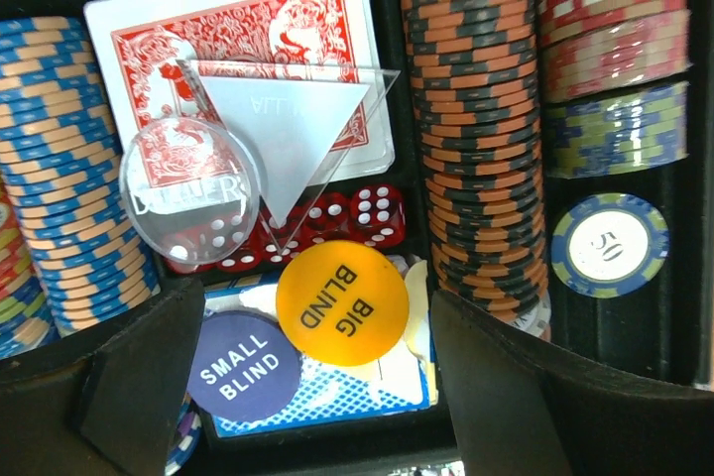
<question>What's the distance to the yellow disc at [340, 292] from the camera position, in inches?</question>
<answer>approximately 6.0 in</answer>
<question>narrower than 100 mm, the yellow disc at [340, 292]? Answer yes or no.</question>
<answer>yes</answer>
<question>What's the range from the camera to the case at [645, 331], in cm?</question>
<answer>approximately 17.0 cm</answer>
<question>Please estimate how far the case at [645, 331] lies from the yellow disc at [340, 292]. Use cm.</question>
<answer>approximately 12.6 cm</answer>
